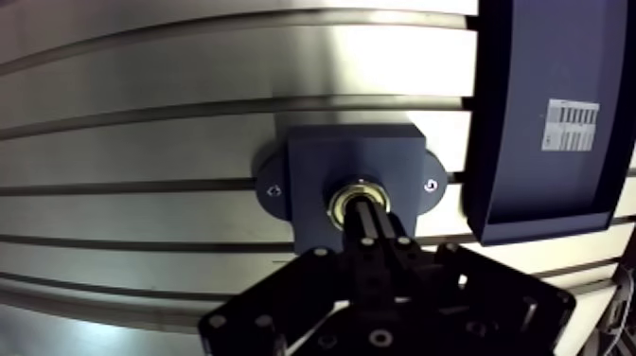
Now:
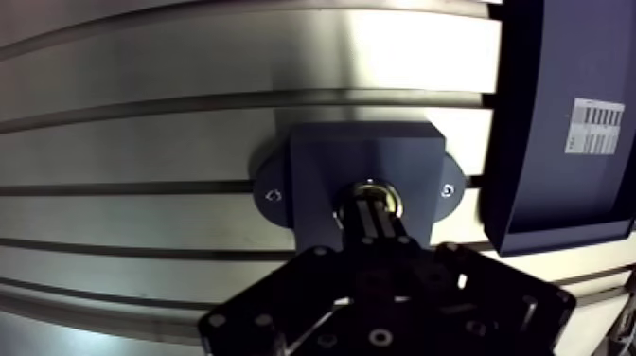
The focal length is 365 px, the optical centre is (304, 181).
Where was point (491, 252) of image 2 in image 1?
[475, 244]
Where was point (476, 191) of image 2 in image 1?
[459, 186]
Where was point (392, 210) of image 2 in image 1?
[381, 205]
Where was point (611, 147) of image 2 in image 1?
[588, 144]
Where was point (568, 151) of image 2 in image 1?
[544, 148]
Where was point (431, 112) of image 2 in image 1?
[414, 114]
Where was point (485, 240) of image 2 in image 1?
[469, 232]
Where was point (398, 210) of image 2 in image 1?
[387, 205]
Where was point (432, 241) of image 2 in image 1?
[418, 234]
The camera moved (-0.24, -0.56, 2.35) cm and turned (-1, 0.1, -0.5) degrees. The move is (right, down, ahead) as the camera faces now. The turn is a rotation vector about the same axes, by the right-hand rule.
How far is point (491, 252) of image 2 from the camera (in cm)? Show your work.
Same point in image 1: (475, 244)
Lens distortion: too large to triangulate
Estimated depth ≈ 22.7 cm
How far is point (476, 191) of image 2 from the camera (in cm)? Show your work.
Same point in image 1: (459, 186)
Lens distortion: too large to triangulate
Estimated depth ≈ 20.4 cm
